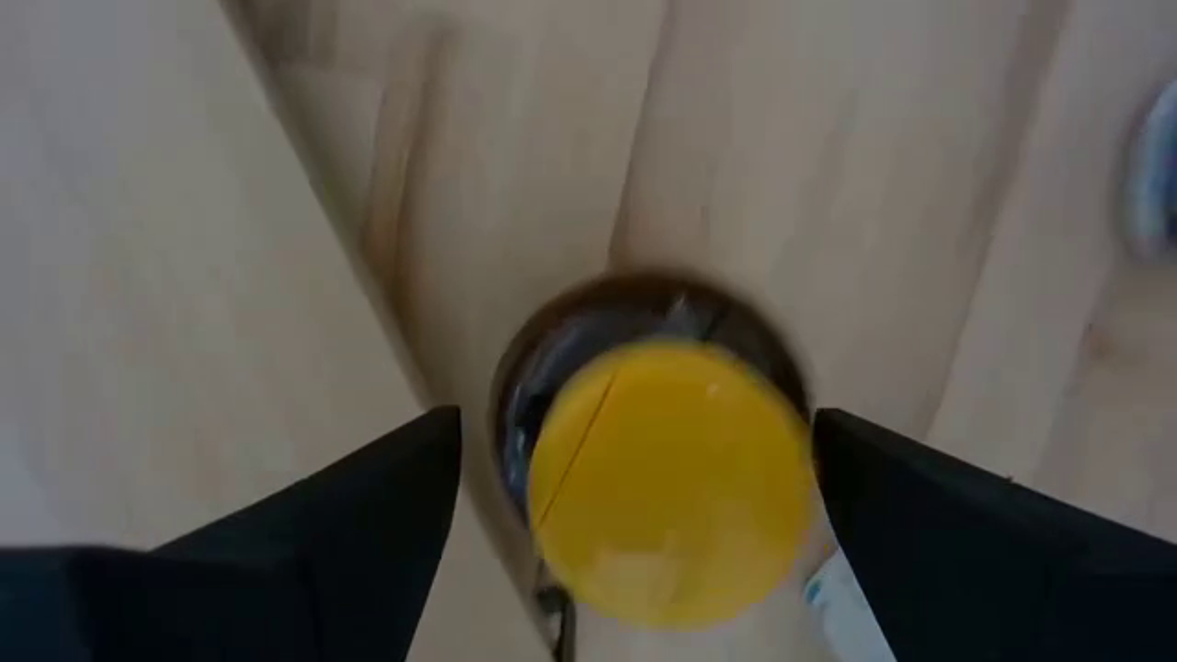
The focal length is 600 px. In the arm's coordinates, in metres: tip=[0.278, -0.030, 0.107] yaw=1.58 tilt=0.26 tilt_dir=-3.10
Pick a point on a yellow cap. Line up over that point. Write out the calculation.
Yellow cap: pixel (672, 479)
Spot straight below the gripper: (648, 439)
Error right in the image ≈ 0.003 m
Error up in the image ≈ -0.003 m
Image right, in the arm's axes = (cos(yaw), sin(yaw)) = (cos(1.58), sin(1.58)) = (-0.009, 1.000)
Image up, in the arm's axes = (-sin(yaw), cos(yaw)) = (-1.000, -0.009)
Move = error right · image right + error up · image up = 0.003 · (-0.009, 1.000) + (-0.003) · (-1.000, -0.009) = (0.003, 0.003) m
New position = tip + move = (0.278, -0.030) + (0.003, 0.003) = (0.281, -0.027) m
Length of the move = √(0.003² + 0.003²) = 0.004 m
Already lined up (within 0.02 m)? 0.004 < 0.02, so yes
